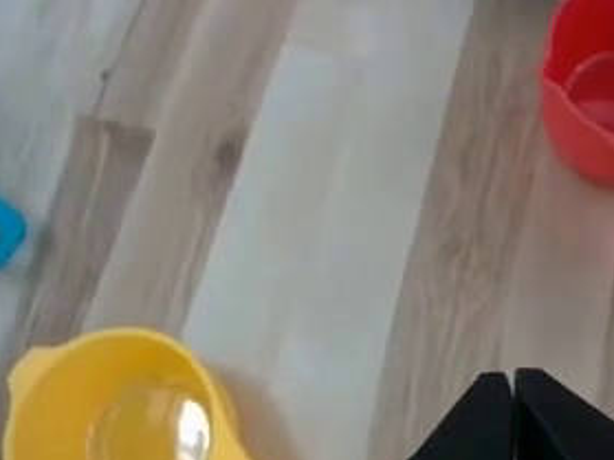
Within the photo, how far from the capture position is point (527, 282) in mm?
300

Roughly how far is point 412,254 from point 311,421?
0.084 meters

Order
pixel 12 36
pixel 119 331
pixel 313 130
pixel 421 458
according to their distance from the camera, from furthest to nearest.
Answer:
pixel 12 36
pixel 313 130
pixel 119 331
pixel 421 458

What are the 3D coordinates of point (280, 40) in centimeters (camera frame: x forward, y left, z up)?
(36.8, 1.1, 9.3)

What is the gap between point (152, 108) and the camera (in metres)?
0.366

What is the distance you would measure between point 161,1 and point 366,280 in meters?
0.184

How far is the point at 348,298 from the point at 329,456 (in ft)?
0.223

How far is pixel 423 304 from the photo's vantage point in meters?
0.306

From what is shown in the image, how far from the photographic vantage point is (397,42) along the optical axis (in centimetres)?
35.5

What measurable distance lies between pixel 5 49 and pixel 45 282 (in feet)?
0.418

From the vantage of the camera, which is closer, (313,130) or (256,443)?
(256,443)

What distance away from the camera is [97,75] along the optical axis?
37.9 cm

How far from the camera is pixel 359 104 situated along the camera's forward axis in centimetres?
34.7

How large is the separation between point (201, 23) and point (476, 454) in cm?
33.9

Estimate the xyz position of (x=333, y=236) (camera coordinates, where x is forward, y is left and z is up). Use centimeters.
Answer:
(32.6, -1.3, -0.3)

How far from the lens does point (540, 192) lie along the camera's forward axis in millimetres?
314

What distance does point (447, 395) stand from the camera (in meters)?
0.290

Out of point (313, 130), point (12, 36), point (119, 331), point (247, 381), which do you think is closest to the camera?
point (119, 331)

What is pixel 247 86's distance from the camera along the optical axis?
362mm

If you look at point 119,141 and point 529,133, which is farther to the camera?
point 119,141

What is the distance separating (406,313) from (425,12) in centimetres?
15.5

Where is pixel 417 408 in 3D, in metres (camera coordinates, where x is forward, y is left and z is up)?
(0.291, -0.046, -0.074)
